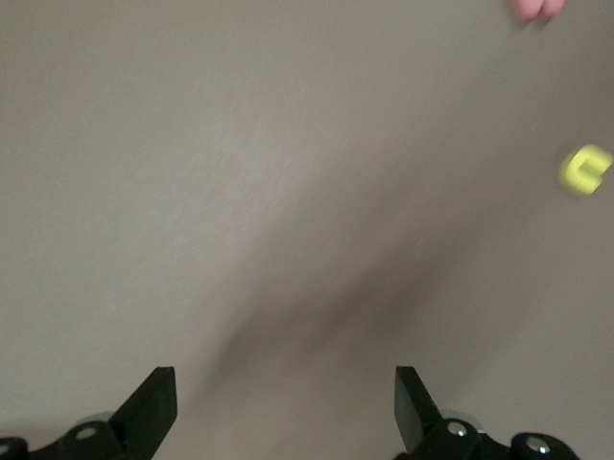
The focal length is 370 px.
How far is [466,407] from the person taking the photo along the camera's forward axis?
246mm

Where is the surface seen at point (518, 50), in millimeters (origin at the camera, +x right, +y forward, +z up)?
(135, 239, 120)

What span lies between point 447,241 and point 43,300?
258 millimetres

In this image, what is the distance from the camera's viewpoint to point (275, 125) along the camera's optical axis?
233 mm

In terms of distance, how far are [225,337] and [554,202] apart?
233 mm

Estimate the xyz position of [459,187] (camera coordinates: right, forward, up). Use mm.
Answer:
(97, 240, 30)

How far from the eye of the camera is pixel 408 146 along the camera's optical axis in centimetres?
23.8

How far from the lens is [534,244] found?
244 millimetres

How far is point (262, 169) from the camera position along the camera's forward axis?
233mm

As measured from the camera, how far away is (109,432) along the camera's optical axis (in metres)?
0.104

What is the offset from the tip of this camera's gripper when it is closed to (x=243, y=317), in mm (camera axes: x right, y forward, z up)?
(-32, 72, 9)

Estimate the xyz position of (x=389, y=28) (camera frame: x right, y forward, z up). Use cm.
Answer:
(5.0, 23.4, 13.1)

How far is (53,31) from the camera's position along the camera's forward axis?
0.224 metres

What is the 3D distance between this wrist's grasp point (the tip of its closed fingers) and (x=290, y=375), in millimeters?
80

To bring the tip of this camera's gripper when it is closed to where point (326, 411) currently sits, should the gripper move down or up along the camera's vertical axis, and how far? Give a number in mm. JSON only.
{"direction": "down", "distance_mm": 53}

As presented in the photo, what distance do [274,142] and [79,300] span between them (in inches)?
6.19

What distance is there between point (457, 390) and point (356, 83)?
0.211 meters

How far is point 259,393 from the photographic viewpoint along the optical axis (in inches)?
9.37

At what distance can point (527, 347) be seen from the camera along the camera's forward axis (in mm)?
246

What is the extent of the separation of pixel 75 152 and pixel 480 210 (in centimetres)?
25.8

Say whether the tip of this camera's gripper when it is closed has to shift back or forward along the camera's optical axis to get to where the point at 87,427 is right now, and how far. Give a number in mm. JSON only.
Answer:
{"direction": "back", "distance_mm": 60}

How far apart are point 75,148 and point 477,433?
25.3cm
